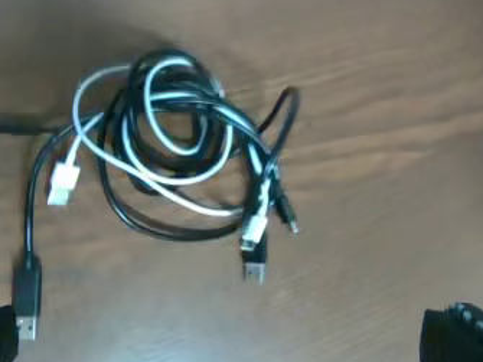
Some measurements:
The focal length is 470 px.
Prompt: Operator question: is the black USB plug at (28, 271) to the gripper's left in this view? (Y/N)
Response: Y

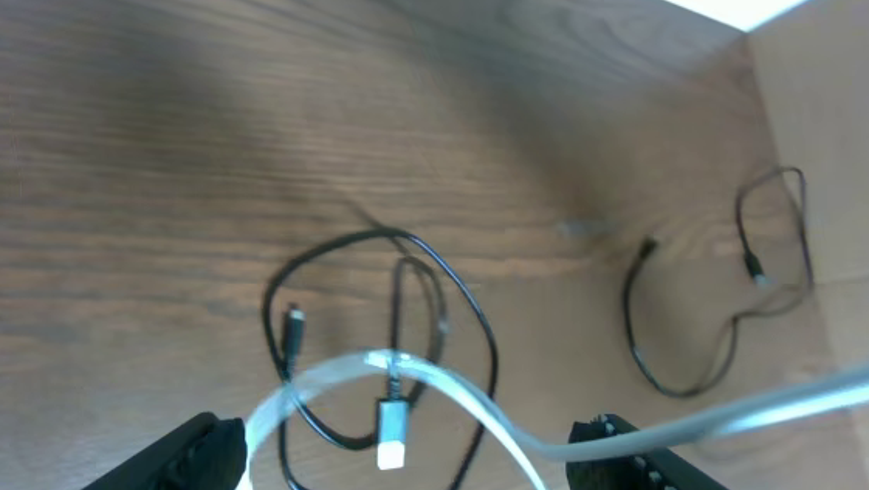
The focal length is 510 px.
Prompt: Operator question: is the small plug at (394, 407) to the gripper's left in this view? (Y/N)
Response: Y

